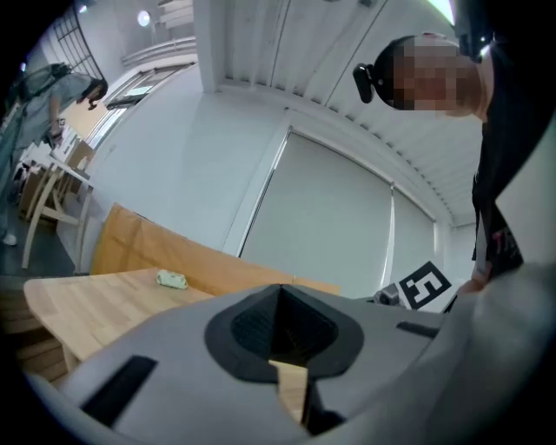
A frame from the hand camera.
Query: From where this photo was taken, how far away is pixel (x=342, y=196)? Tell me briefly.
Result: Maybe 1315 millimetres.
Query: Okay, pixel (x=249, y=117) versus pixel (x=201, y=164): which one's closer to the camera? Answer in a sentence.
Result: Pretty sure it's pixel (x=201, y=164).
Query: What is the range offset of pixel (x=328, y=267) behind pixel (x=380, y=298)? Tell me briefly.
Result: Approximately 962 millimetres.
Query: How much further from the camera does pixel (x=309, y=199) appear to be than pixel (x=246, y=237)? Tell me briefly.
Result: 199 millimetres, approximately.
